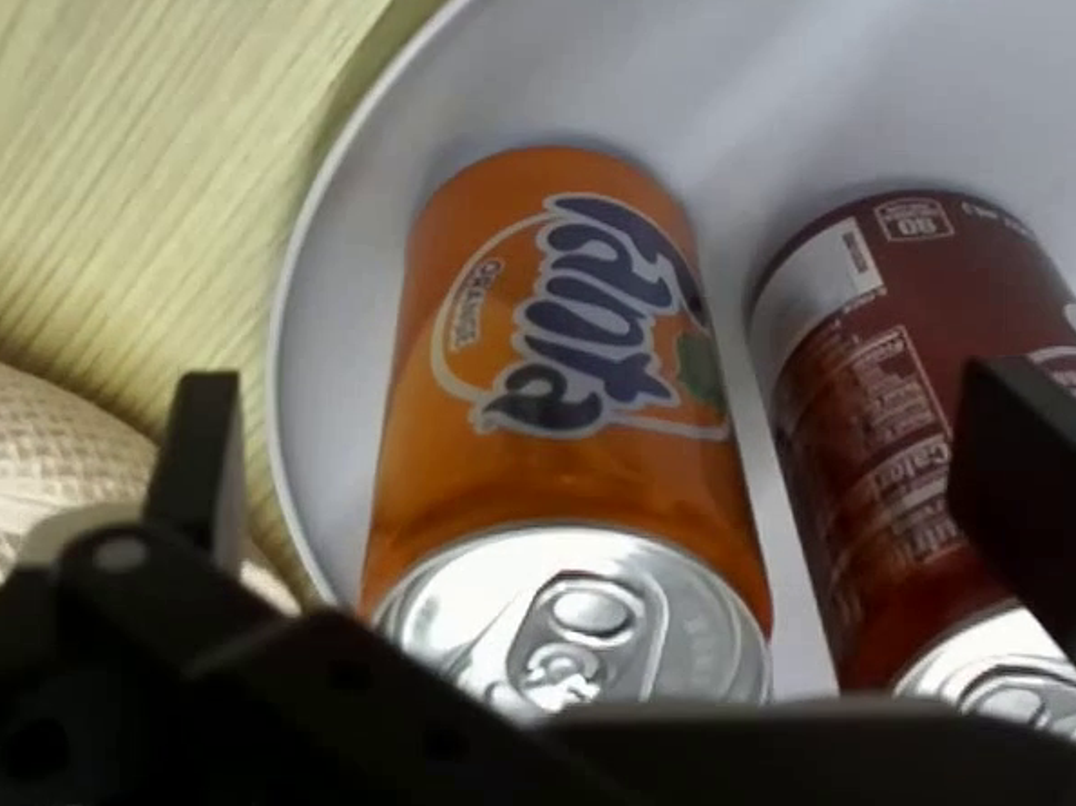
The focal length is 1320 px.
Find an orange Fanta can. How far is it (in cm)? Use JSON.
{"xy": [566, 355], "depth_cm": 19.2}
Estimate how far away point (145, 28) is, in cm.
24.9
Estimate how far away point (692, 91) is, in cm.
24.3
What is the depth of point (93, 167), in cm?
26.7
